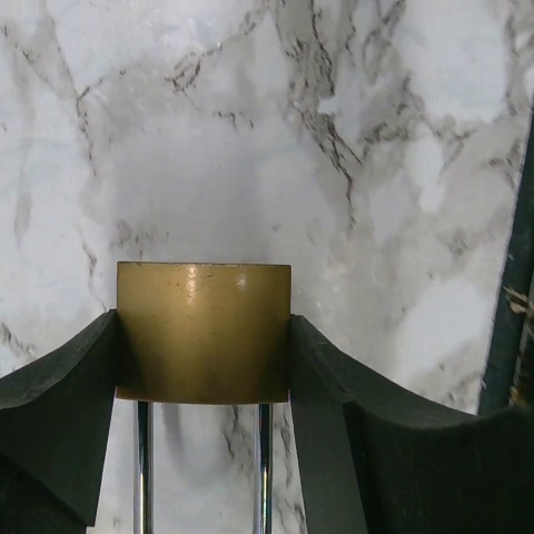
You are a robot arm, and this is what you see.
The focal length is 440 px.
From the hand's current position, the marble is to the left.
The forward offset of the marble from the gripper's fingertips along the gripper's pointing direction is 2.1 in.
